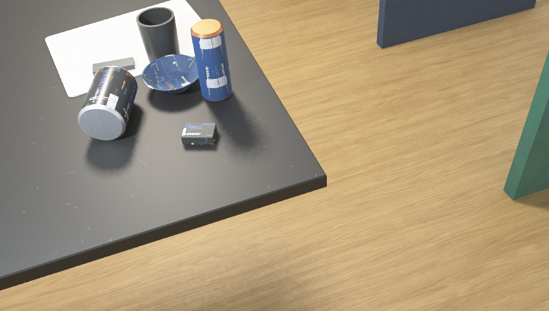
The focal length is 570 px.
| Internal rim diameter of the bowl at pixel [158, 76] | 10 cm |
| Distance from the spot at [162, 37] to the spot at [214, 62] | 15 cm |
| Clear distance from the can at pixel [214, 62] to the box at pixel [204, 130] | 7 cm |
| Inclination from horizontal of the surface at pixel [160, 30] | 89 deg |
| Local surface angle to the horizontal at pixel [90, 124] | 90 deg |
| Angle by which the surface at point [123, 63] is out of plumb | 89 deg |
